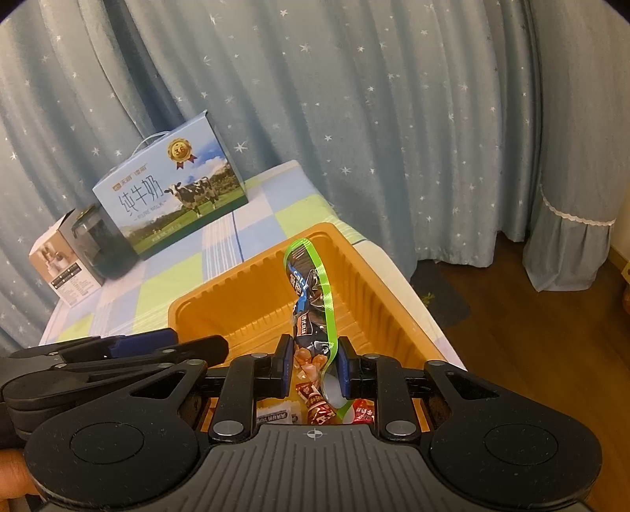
How far into the scene is the orange tray at 252,275, counting from the camera (centimeters)?
Answer: 33.0 cm
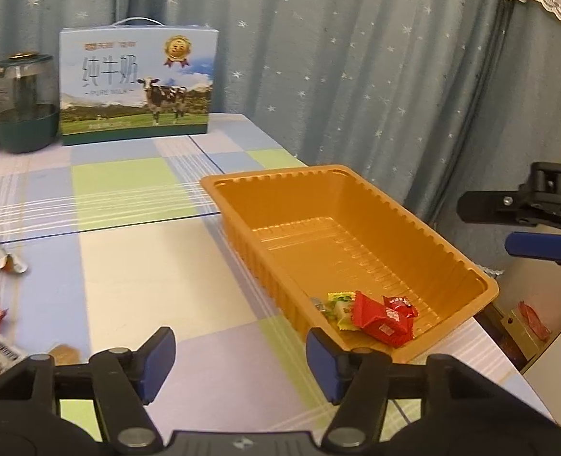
How far into the scene is the orange tray at 436,240, counting from the camera (centimeters)?
Answer: 37.4 cm
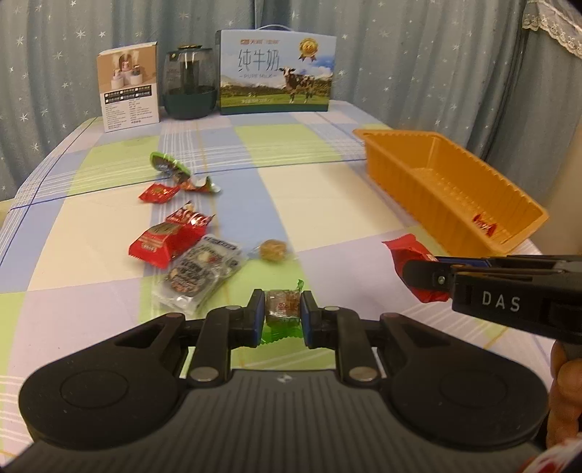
How far into the scene is the green-wrapped candy at 282,309, counting from the camera (centimeters)?
Answer: 13.7 cm
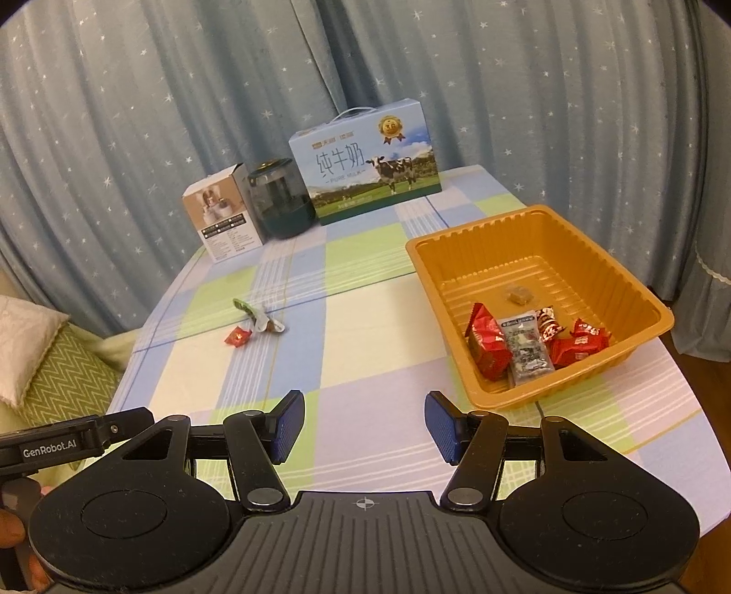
How far into the scene is the orange tray at 565,254, counting from the camera (centimeters)?
Answer: 38.1 cm
